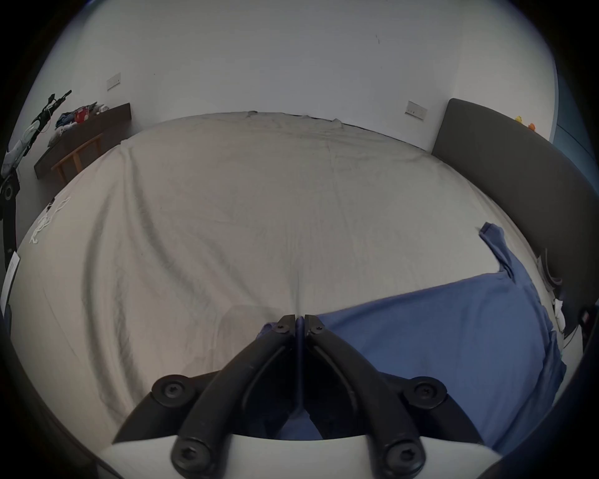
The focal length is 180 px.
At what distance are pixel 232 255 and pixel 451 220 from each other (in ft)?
1.26

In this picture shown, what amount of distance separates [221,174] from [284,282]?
212mm

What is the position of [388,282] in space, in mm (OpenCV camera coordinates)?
(85, 41, 154)

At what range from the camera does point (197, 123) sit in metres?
0.60

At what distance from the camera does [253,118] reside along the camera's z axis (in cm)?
66.4

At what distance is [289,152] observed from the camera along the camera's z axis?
0.36m

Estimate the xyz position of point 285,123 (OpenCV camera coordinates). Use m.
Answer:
(-0.059, -0.482, 0.628)

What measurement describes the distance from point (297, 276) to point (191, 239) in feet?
0.37

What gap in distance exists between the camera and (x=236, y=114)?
74.9 cm

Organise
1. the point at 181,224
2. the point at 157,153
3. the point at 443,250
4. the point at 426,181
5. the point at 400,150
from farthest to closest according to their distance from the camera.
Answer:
the point at 400,150, the point at 426,181, the point at 157,153, the point at 443,250, the point at 181,224

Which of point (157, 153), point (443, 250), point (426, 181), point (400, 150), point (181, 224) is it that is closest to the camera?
point (181, 224)

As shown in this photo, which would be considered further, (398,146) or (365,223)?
(398,146)

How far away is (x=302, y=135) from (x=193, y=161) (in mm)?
345

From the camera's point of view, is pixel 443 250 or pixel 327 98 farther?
pixel 327 98

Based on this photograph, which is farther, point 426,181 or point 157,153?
point 426,181

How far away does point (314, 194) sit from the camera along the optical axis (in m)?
0.24

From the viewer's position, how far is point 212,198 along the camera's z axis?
21.0 cm

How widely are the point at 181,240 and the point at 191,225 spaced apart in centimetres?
2.3

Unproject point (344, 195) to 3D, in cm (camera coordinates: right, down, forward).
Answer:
(6.7, -6.7, 25.5)

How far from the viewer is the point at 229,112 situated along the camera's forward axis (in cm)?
81.9

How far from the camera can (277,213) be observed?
202 millimetres

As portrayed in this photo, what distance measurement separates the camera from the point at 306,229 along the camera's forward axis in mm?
190

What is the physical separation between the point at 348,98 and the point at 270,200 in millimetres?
1036
